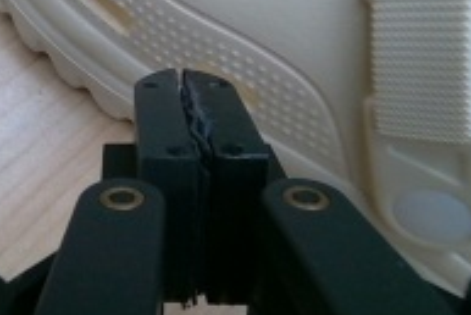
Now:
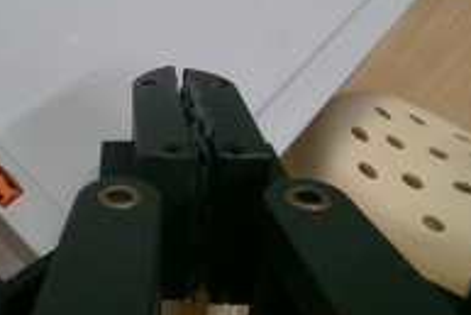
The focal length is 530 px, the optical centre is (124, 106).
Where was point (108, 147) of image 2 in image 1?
on the gripper
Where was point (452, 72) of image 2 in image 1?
out of view
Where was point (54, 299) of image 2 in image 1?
on the gripper
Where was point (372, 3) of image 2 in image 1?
out of view
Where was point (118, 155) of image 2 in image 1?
on the gripper
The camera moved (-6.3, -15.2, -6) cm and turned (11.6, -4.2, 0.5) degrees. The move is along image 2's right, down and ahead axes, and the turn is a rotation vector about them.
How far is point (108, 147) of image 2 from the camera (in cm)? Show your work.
Same point in image 1: it moves with the camera, so can't triangulate
Depth by eye ≈ 8.9 cm
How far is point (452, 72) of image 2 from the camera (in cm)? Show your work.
Same point in image 1: out of view, so can't triangulate
Depth by eye ≈ 38.8 cm
